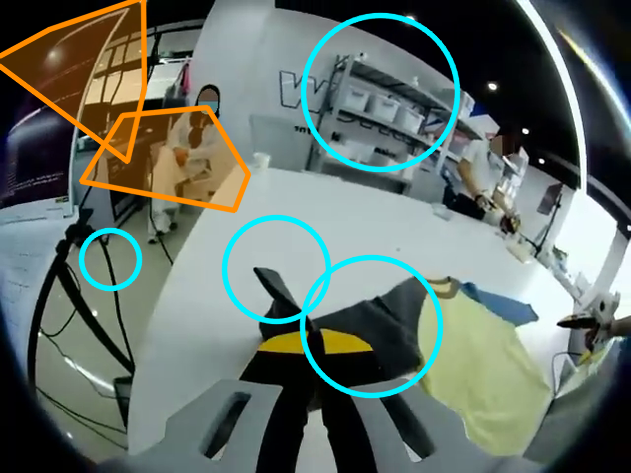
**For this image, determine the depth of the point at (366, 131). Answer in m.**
2.48m.

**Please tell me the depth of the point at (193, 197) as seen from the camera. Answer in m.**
1.81m.

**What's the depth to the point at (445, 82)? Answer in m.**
2.21m.

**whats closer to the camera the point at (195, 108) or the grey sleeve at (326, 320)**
The grey sleeve at (326, 320).

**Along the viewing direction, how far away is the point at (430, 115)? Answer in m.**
2.46m.

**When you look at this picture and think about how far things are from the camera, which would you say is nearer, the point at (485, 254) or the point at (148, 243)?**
The point at (485, 254).

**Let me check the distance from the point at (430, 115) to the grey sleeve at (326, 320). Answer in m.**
3.37m.

